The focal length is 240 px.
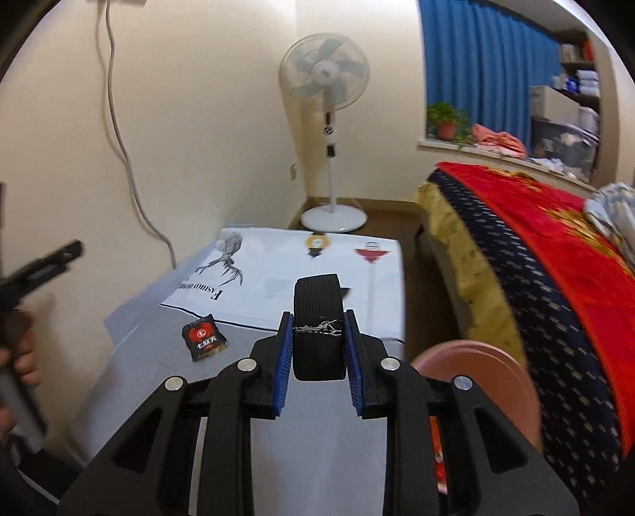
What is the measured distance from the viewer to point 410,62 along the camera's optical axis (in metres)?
1.030

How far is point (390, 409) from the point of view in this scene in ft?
0.209

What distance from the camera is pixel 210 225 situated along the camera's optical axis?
62.5cm

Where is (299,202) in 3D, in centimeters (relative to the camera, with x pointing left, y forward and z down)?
(11.4, 150.0, -36.6)

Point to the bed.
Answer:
(556, 258)

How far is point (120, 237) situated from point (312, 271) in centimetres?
39.7

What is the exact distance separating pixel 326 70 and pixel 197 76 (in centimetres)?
70.2

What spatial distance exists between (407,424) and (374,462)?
239mm

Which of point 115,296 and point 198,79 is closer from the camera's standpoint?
point 115,296

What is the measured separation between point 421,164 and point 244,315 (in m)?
1.457

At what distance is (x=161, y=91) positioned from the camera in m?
0.344

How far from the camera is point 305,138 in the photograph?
142.2cm

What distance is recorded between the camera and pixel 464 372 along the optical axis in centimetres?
34.2

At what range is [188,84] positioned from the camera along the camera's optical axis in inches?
16.42

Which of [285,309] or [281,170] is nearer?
[285,309]

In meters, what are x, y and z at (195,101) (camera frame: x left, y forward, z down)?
(0.308, 0.461, -0.402)

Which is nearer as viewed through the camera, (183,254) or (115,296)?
(115,296)

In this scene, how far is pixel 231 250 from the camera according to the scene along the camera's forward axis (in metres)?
0.614
